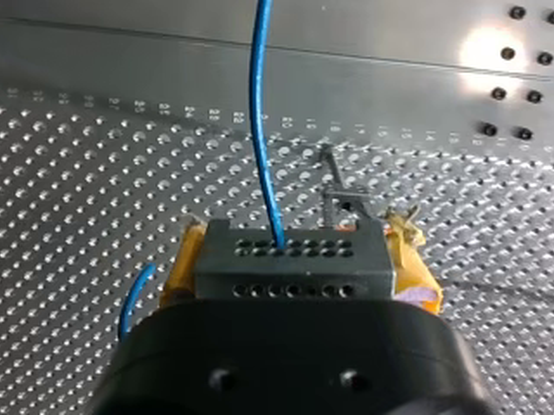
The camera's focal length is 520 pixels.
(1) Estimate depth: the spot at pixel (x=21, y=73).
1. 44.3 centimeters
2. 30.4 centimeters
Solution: 1
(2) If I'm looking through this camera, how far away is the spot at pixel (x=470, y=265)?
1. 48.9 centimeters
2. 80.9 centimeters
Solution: 1
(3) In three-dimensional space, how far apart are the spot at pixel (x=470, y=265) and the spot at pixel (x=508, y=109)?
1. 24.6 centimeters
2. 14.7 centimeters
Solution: 2
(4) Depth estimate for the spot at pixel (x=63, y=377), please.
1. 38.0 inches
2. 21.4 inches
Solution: 2
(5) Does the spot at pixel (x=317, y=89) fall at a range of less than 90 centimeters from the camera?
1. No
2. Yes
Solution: 2
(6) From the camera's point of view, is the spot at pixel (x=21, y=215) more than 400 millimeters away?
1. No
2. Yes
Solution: 2
